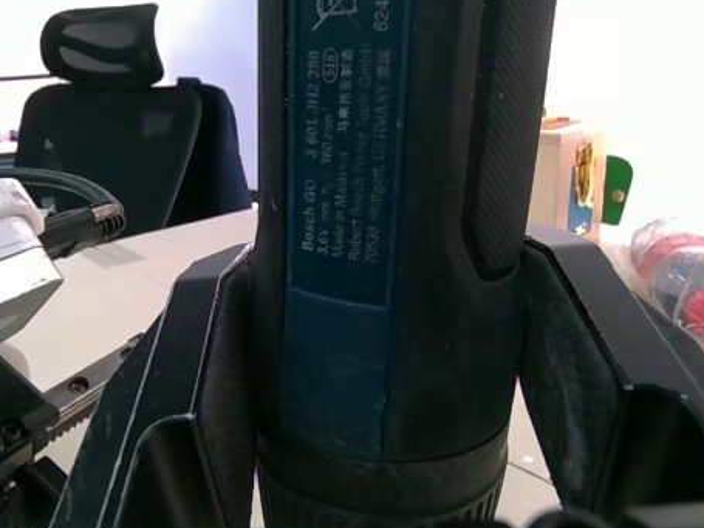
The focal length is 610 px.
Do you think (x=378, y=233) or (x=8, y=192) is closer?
(x=378, y=233)

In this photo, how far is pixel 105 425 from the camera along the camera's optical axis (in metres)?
0.062

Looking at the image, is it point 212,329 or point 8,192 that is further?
point 8,192

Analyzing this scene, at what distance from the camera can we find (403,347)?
0.073 meters

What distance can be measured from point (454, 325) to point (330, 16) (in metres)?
0.038

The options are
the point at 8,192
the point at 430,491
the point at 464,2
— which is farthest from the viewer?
the point at 8,192

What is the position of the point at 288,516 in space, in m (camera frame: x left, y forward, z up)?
(0.009, 0.089, -0.037)

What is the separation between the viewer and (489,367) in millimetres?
78

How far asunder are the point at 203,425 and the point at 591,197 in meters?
0.545

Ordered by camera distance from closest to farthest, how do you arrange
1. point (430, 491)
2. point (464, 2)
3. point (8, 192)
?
point (464, 2)
point (430, 491)
point (8, 192)

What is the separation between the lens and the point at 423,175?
66 mm

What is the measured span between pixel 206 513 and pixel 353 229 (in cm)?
3.5

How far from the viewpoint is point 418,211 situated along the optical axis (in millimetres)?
67

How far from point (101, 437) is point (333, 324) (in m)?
0.029

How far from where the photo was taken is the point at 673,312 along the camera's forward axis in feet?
1.365

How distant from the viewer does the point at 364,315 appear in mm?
72

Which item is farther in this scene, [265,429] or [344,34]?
[265,429]

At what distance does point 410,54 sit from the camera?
6.2cm

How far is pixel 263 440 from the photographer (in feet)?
0.283

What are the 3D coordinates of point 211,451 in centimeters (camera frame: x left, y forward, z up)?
(1.5, 6.4, -2.0)

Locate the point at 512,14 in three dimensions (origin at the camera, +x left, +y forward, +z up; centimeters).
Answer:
(-1.7, 6.4, 2.6)

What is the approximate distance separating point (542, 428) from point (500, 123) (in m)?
0.040
